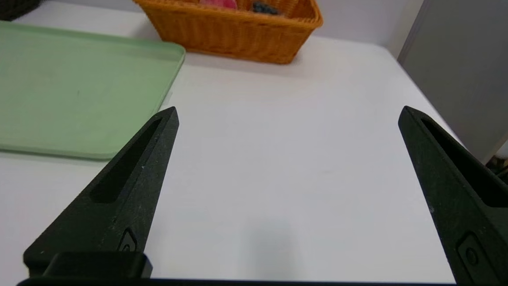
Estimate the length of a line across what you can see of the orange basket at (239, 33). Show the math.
True span ≈ 25.3 cm
Edge pixels: (139, 5), (312, 31)
Span in pixels = √((312 - 139)² + (31 - 5)²) = 175 px
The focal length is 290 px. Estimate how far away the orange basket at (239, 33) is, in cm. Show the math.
Distance from the camera = focal length · true span / span in pixels = 290 · 25.3 / 175 = 41.9 cm
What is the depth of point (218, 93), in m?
0.397
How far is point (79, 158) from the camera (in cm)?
27.7
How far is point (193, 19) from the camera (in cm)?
42.8
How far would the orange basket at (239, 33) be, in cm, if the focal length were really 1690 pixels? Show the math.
Distance from the camera = focal length · true span / span in pixels = 1690 · 25.3 / 175 = 244.3 cm
